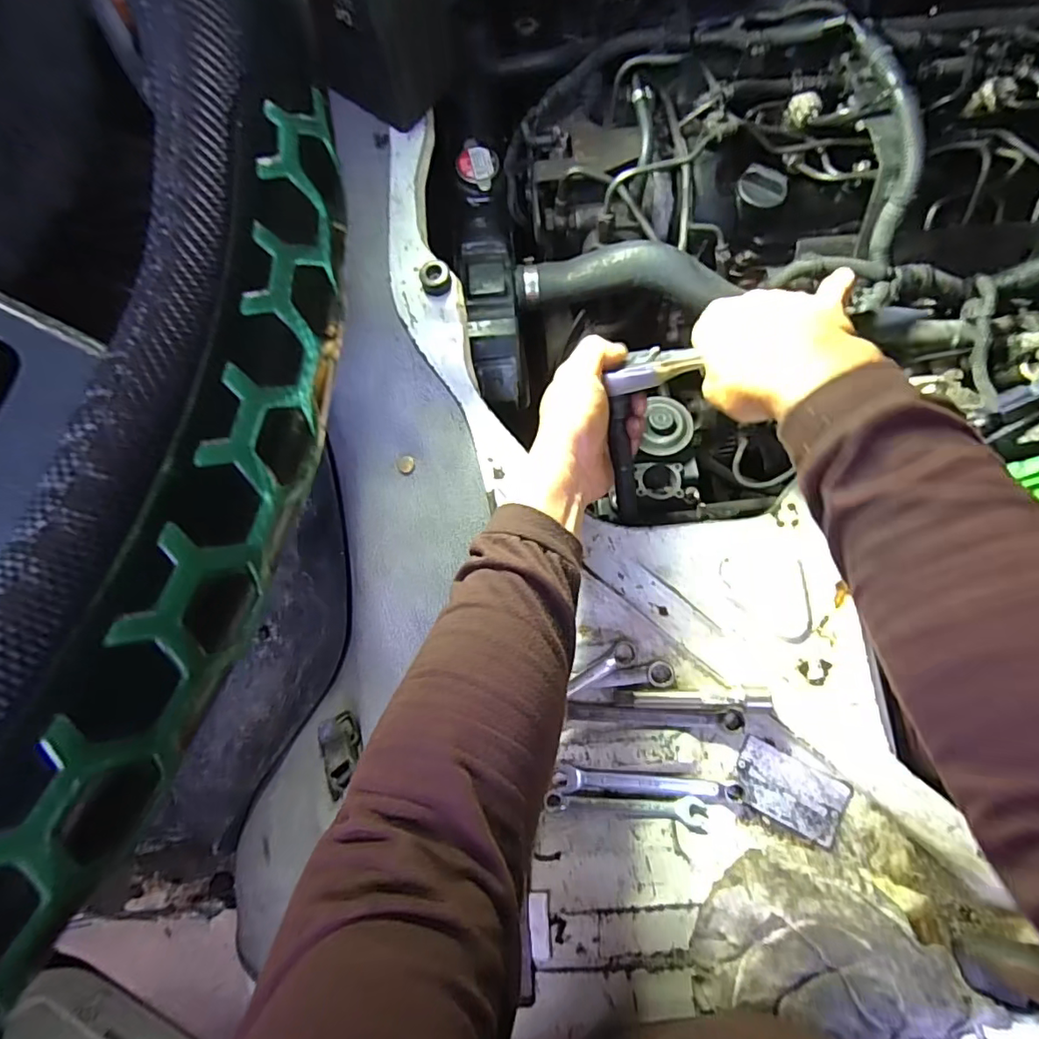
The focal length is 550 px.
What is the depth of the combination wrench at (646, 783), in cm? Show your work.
Opposite edges: (553, 779), (742, 795)
Actual size across the view ≈ 15.5 cm
Size in the image = √((742 - 553)² + (795 - 779)²) = 190 px
Distance = focal length · actual size / size in the image = 550 · 15.5 / 190 = 44.9 cm
